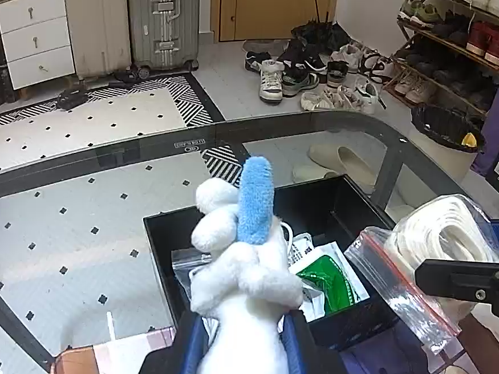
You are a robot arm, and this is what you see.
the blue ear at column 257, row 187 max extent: 3.2 cm
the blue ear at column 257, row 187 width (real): 1.2 cm
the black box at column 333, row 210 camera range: 32.0 cm
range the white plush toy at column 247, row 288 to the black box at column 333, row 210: 22.5 cm
